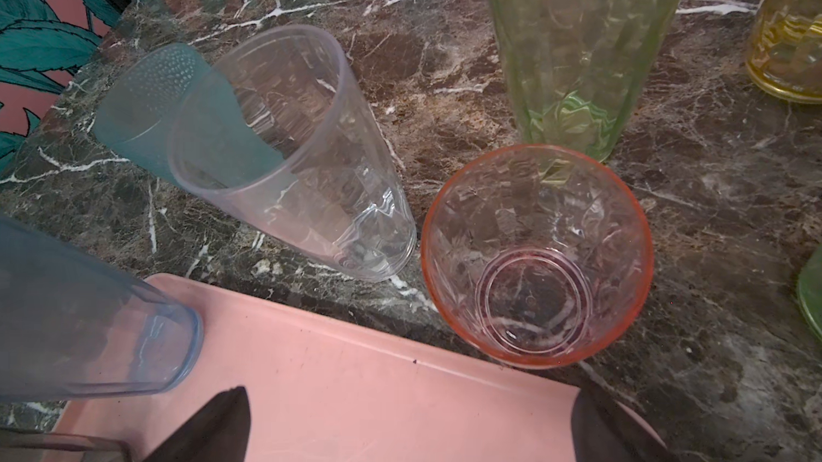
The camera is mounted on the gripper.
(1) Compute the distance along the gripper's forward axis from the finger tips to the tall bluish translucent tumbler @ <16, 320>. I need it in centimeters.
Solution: 6.7
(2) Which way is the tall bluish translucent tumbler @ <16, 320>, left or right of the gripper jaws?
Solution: left
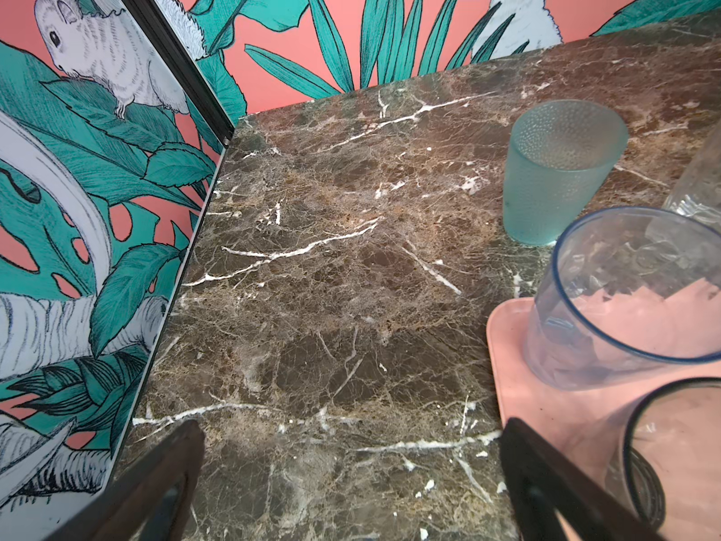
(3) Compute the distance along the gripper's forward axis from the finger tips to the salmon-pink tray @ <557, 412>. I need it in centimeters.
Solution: 10.7
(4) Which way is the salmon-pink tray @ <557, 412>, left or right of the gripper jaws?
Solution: right
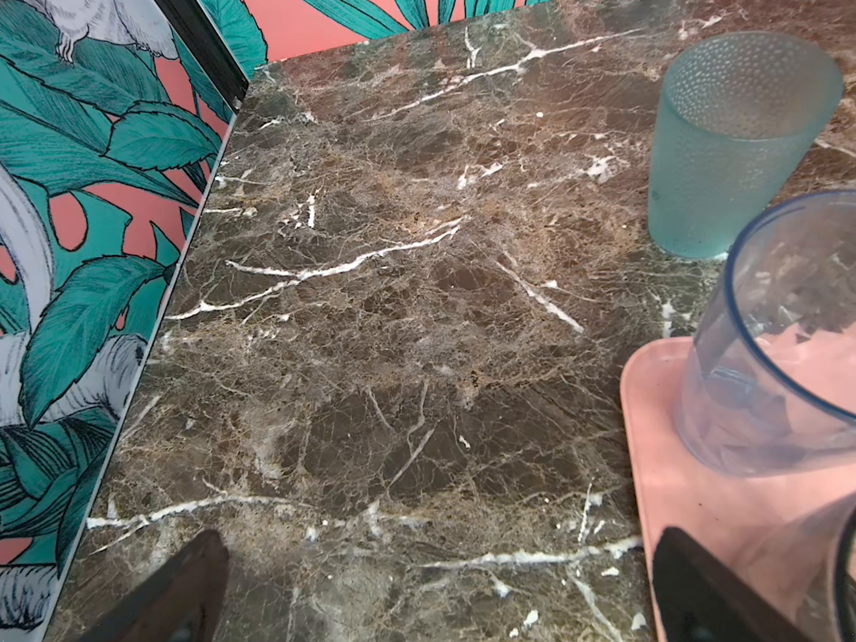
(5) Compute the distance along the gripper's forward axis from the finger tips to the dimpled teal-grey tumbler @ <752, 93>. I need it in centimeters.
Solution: 18.3
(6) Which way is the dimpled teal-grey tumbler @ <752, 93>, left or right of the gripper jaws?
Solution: right
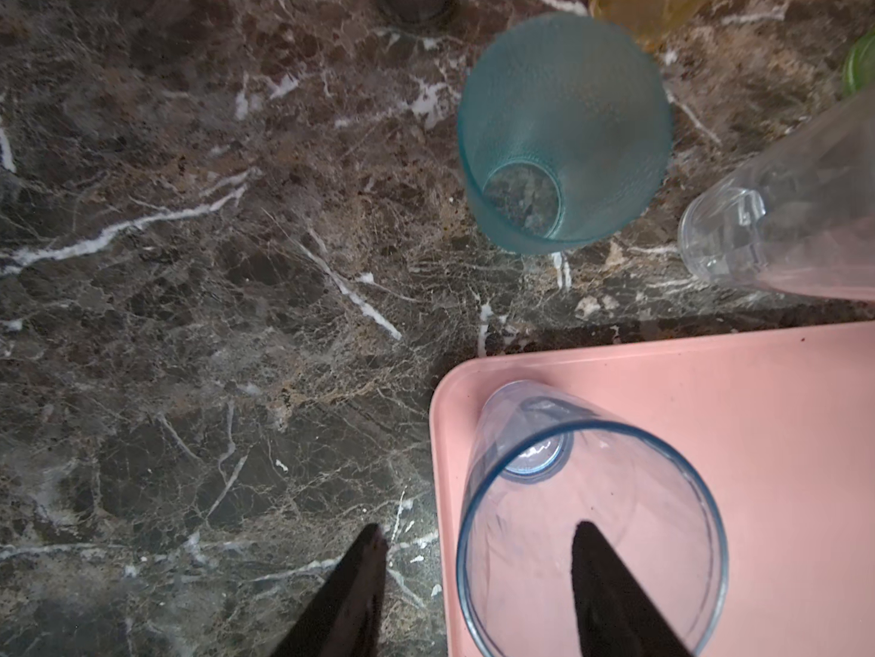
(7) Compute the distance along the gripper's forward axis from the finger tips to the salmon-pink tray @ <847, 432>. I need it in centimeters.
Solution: 14.2
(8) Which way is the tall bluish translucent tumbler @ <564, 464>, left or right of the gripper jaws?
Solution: right
